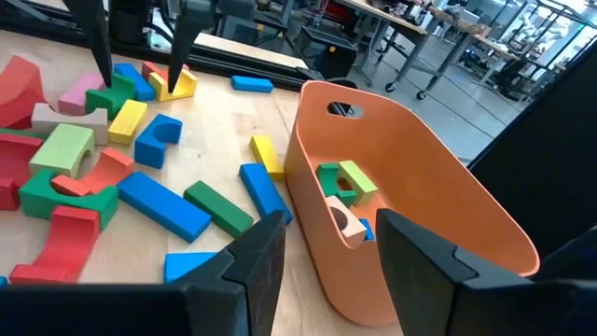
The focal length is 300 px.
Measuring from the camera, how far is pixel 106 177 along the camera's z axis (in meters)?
0.28

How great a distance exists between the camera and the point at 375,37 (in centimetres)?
326.4

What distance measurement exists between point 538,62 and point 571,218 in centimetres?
458.3

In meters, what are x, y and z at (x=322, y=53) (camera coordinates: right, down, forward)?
(0.159, -0.850, 2.213)

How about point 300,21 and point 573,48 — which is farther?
point 573,48

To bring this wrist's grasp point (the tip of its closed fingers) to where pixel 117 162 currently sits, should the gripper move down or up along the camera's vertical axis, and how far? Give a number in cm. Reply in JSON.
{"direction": "up", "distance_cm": 2.5}

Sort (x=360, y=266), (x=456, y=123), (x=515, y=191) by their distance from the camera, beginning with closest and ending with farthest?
1. (x=360, y=266)
2. (x=515, y=191)
3. (x=456, y=123)

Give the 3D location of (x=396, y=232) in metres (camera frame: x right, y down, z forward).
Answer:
(0.027, 0.018, 0.085)

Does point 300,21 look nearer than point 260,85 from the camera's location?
No

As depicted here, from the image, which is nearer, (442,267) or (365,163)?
(442,267)

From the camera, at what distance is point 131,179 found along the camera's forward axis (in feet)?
0.94

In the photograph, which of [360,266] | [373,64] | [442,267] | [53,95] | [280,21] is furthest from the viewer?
[373,64]

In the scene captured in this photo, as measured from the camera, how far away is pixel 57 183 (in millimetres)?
240

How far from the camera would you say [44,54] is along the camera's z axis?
0.40 m

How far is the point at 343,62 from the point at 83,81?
7.066 feet

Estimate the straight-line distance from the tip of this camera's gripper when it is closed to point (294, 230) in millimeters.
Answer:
234

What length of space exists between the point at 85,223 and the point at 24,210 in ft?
0.18

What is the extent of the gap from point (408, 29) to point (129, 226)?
3.42m

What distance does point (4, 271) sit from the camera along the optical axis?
0.689 ft

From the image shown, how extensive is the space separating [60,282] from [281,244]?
187 millimetres

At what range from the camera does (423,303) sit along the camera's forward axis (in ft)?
0.23

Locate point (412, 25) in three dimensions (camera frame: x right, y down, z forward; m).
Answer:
(1.118, -1.433, 2.993)

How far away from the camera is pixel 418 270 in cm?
7.3

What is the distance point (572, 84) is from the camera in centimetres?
108.8

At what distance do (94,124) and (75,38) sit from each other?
0.23 m

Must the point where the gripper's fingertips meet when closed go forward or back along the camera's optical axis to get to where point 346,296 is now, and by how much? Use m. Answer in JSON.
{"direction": "forward", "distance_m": 0.151}

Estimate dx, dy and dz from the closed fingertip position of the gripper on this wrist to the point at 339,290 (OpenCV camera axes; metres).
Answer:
(0.023, 0.088, 0.156)
